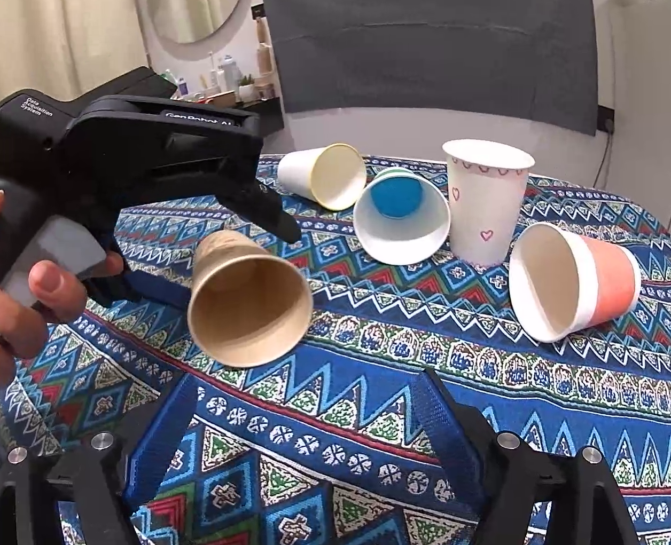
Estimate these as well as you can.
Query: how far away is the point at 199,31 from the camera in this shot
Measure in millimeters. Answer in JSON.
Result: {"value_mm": 1043}
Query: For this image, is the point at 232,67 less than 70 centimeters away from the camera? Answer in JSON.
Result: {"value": false}
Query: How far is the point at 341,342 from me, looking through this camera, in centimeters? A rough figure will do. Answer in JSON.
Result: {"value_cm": 20}
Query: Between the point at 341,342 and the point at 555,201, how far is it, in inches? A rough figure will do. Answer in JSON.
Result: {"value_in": 13}
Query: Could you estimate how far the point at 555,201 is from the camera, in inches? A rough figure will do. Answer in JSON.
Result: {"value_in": 13}
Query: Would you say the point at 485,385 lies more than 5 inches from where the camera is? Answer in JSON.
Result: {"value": true}
